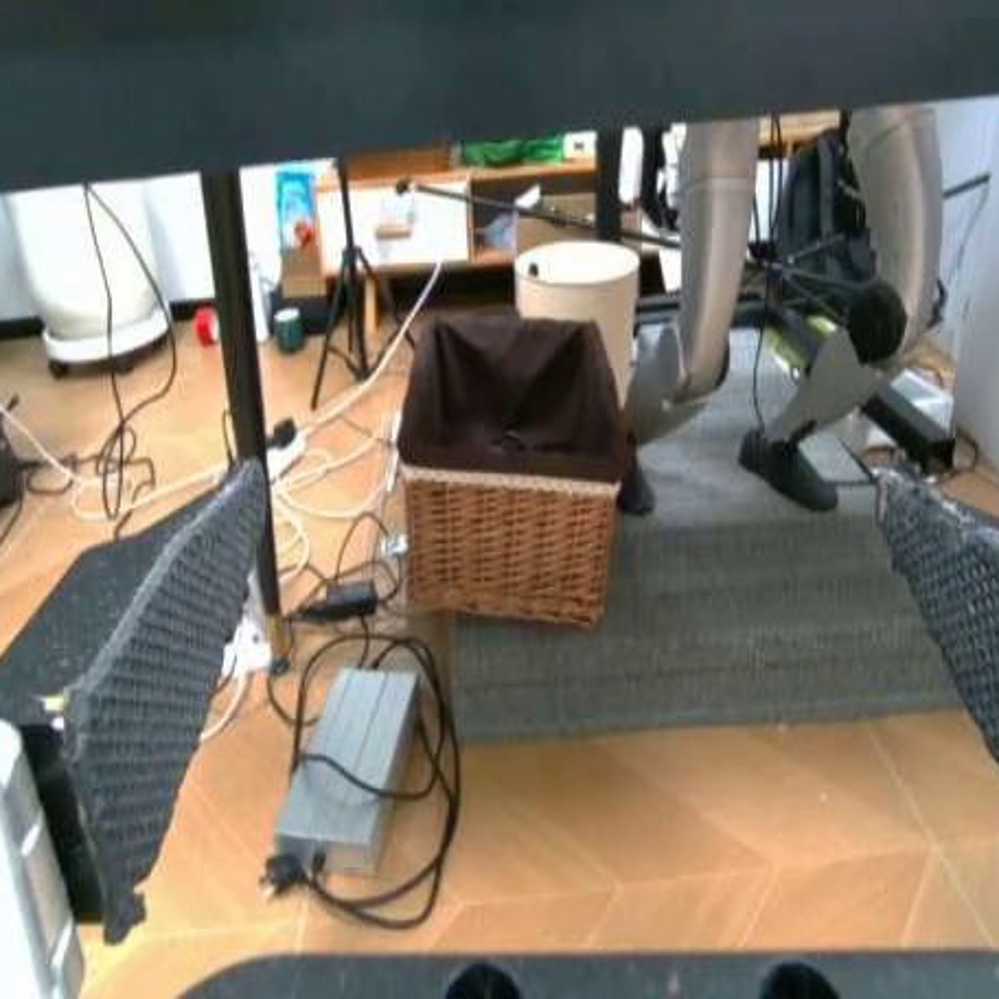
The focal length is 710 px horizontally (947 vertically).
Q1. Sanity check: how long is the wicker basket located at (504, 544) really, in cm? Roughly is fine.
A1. 29 centimeters

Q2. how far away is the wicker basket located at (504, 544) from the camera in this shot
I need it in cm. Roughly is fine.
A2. 102 centimeters

